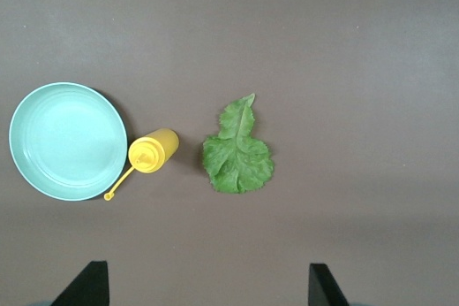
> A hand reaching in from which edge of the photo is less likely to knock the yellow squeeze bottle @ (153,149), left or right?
Right.
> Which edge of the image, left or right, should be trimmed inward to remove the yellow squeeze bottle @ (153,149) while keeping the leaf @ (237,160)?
Left.
